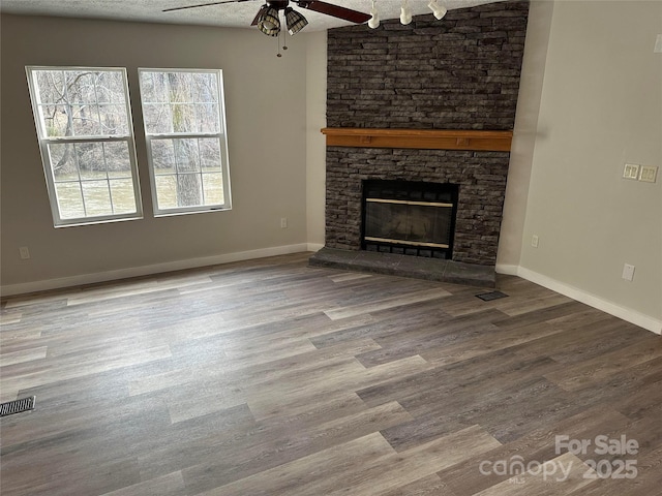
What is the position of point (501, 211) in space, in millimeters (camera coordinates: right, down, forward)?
(1686, -364, 4289)

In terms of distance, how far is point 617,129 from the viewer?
337cm

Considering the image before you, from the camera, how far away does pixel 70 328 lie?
331 cm

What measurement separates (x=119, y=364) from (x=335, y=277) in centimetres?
213

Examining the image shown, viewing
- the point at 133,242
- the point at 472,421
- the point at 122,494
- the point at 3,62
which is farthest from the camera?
the point at 133,242

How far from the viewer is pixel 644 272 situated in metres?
3.30

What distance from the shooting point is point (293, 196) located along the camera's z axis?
491 cm

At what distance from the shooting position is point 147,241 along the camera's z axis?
4.33 m

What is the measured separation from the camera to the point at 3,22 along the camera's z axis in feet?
11.2

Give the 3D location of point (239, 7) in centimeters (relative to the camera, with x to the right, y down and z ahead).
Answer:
(-70, -184, 331)

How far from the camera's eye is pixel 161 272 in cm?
444

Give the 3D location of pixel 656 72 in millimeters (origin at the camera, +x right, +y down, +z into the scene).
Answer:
(2316, -1248, 3082)

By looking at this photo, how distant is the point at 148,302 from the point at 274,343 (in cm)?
137

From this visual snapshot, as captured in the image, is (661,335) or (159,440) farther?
(661,335)

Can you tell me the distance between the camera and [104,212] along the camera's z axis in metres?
4.15

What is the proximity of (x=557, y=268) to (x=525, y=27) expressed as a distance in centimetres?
218

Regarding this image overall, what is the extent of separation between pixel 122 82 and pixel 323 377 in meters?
3.20

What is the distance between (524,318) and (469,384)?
113cm

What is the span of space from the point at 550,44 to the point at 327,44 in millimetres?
2078

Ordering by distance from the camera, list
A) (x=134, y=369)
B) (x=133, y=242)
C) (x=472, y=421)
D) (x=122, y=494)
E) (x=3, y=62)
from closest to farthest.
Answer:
(x=122, y=494), (x=472, y=421), (x=134, y=369), (x=3, y=62), (x=133, y=242)

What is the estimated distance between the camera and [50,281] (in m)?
4.02

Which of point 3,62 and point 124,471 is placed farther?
point 3,62

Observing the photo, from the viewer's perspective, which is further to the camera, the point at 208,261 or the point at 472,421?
the point at 208,261
